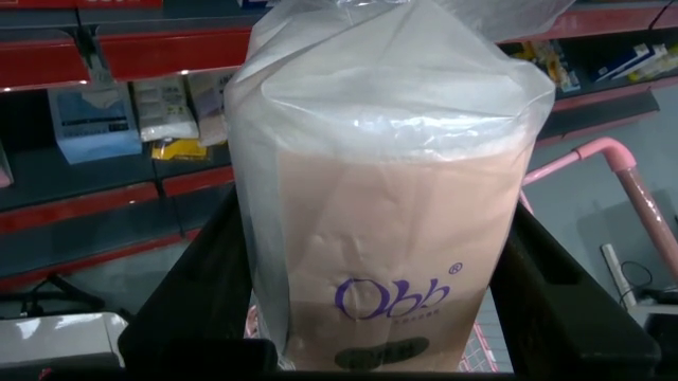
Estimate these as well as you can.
Q: What depth does the camera see the surface at x=550, y=49 at, in inches? No need to be exact. Just the number.
A: 42
Q: How much distance lies between the surface at x=78, y=257 and the surface at x=550, y=49, point to point, in inches? No need to be exact. Just the number.
A: 58
Q: What's the length of the vector from the surface at x=668, y=127 to the surface at x=668, y=199, in inches? No need to be exact. Just the number.
A: 17
Q: Range to the surface at x=78, y=257, in inches? No need to be exact. Just the number.
A: 36
Q: Depth estimate for the surface at x=122, y=95, please. In inches, please. No need to be exact. Just the number.
A: 25
Q: The surface at x=204, y=50 and the surface at x=122, y=95: distance, in inches? No need to be exact. Just the number.
A: 16
Q: Give me the range from the camera to the surface at x=668, y=127. In inches, please. No need to be exact. Just the number.
A: 77
Q: Where along the depth axis is the surface at x=668, y=199, counting from the camera, in inches? No need to be exact. Just the number.
A: 73
